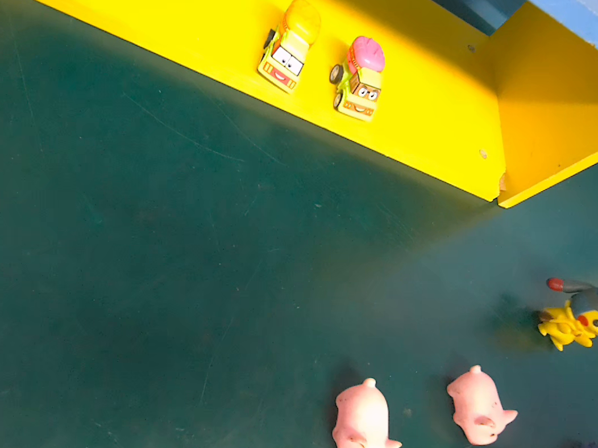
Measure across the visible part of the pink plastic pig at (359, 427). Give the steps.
True span ≈ 3.3 cm
Endpoints: (333, 437), (387, 418)
Span in pixels = √((387 − 333)² + (437 − 418)²) = 57 px
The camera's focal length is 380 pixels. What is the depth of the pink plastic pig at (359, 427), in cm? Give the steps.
Depth = focal length × true span ÷ span in pixels = 380 × 3.3 ÷ 57 = 22.0 cm
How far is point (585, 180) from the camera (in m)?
0.438
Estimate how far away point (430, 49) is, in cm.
36.6
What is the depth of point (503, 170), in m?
0.358
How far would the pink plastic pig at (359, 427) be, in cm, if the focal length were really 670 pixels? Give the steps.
Depth = focal length × true span ÷ span in pixels = 670 × 3.3 ÷ 57 = 38.8 cm
